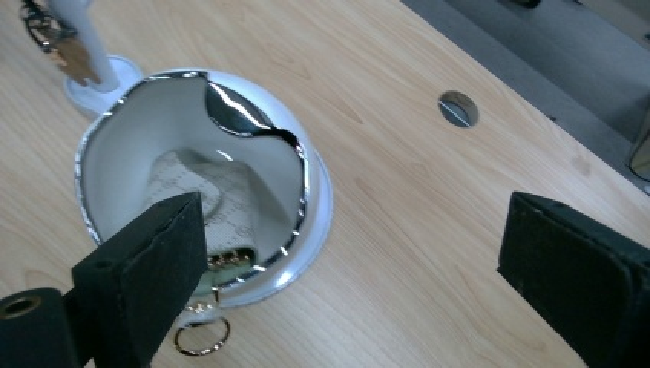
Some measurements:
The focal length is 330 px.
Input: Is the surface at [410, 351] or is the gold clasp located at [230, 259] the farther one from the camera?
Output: the surface at [410, 351]
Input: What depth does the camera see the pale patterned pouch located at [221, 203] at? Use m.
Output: Roughly 0.192 m.
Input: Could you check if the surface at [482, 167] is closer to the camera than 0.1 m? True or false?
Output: False.
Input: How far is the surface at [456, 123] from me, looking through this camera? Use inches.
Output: Approximately 14.2 in.
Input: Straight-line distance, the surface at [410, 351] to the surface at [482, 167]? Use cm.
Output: ~19.4 cm
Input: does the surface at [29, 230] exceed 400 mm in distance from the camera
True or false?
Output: False.
